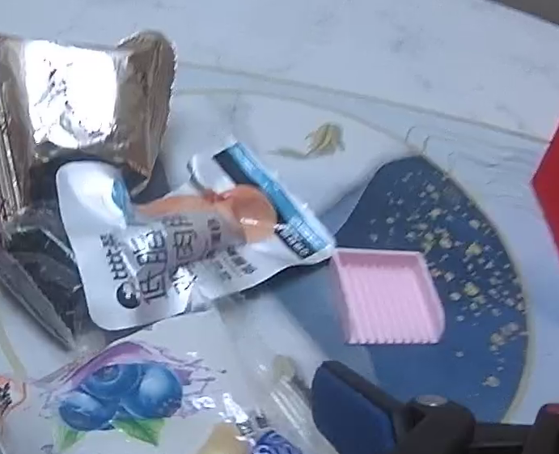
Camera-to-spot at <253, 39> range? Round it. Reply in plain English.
Seen from the camera, the spot at <253, 39> lies at a depth of 0.41 m.

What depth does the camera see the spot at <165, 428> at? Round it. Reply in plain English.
The spot at <165, 428> has a depth from the camera of 0.14 m.

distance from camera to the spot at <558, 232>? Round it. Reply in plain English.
In camera coordinates, the spot at <558, 232> has a depth of 0.31 m.

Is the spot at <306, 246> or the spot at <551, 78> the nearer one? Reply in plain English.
The spot at <306, 246> and the spot at <551, 78> differ in depth, and the closer of them is the spot at <306, 246>.

